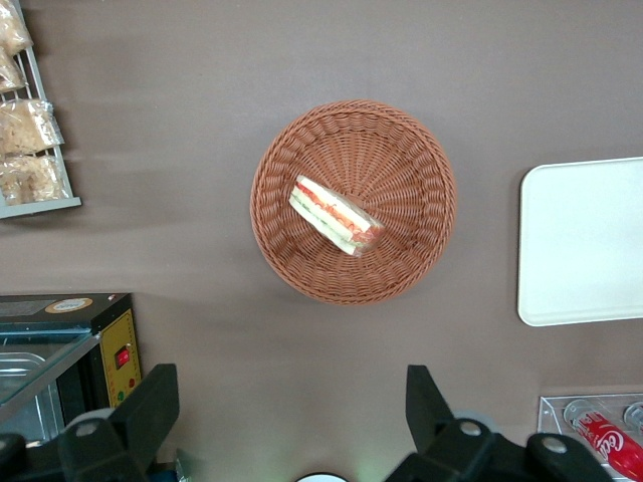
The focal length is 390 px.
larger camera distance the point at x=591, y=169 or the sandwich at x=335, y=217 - The point at x=591, y=169.
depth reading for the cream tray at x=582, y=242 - 24.6 inches.
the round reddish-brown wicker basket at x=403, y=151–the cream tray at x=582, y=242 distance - 13.1 inches.
